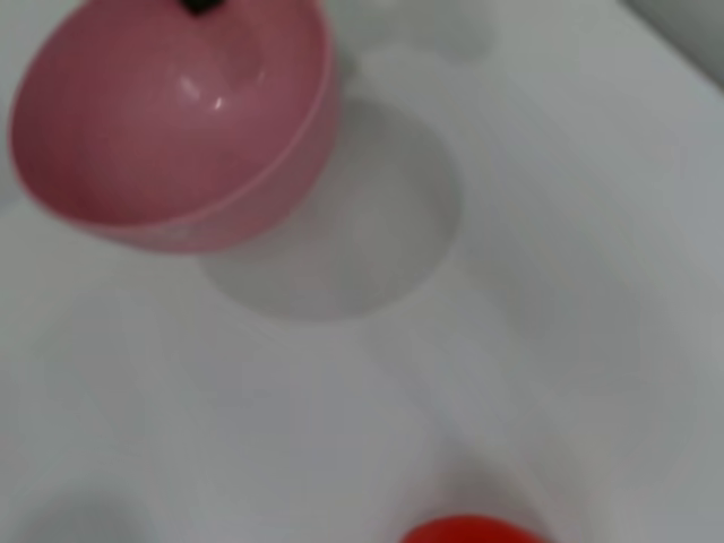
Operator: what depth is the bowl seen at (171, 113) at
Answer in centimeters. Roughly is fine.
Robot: 37 cm
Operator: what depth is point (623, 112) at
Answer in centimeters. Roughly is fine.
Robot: 40 cm
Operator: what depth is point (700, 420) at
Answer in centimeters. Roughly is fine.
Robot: 32 cm
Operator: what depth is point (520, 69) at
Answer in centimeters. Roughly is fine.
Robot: 42 cm
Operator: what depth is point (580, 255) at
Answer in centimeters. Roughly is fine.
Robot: 36 cm
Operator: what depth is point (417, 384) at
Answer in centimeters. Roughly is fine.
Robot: 35 cm
